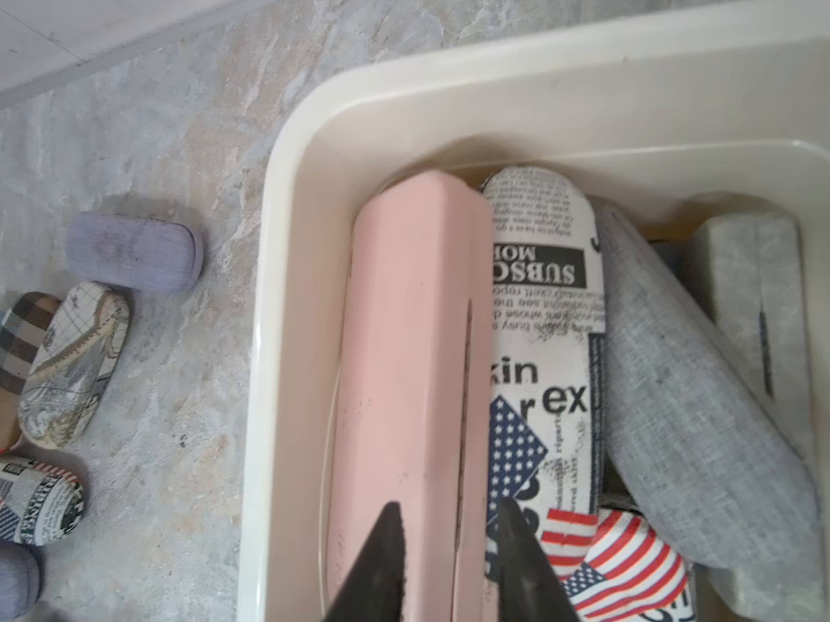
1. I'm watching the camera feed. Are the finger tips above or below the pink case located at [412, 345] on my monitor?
below
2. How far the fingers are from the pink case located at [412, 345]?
5.4 cm
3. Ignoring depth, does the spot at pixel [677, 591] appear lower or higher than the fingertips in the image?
lower
